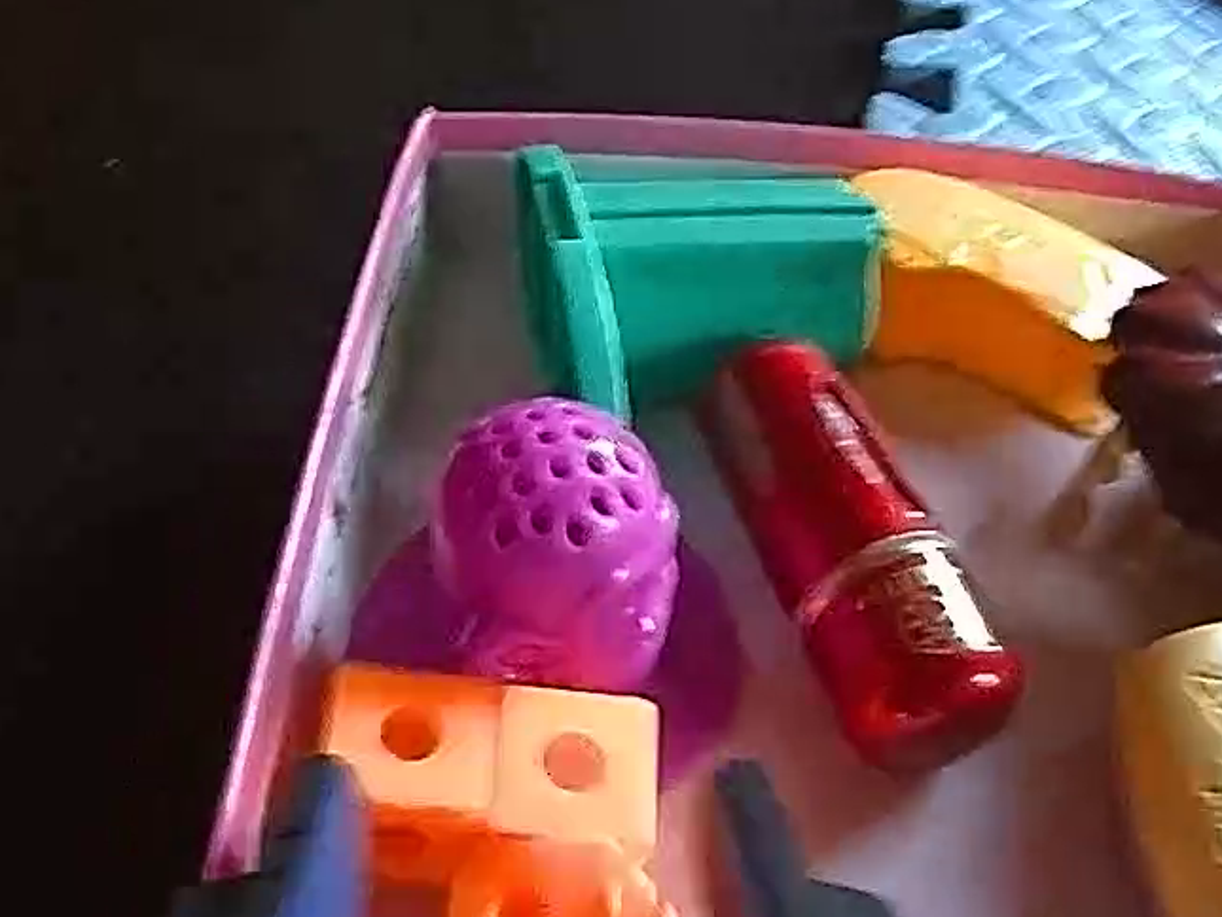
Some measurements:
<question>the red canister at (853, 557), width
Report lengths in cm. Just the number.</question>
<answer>2.4</answer>
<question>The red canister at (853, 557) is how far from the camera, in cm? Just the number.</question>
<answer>15.4</answer>
